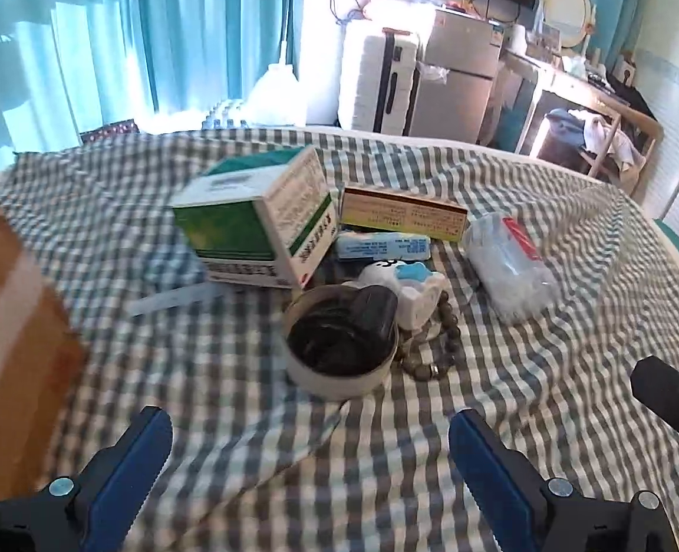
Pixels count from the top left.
The small blue-and-white packet near [383, 248] has a depth from the camera of 28 cm.
The flat yellow-and-brown box near [404, 210] and the green-and-white box near [258, 225] differ in depth, and the closer of them is the green-and-white box.
Measured from the camera, the round tin near [339, 346] is 22 cm away.
Measured in 3D, the distance from the green-and-white checked cloth near [264, 544] to the flat yellow-and-brown box near [404, 210] is 26 cm.
From where the picture was taken, the green-and-white checked cloth near [264, 544] is about 17 cm away.
The depth gap between point [290, 151] and the farther point [412, 44] is 111 cm.
The distance from point [396, 270] to point [412, 44] is 154 cm.
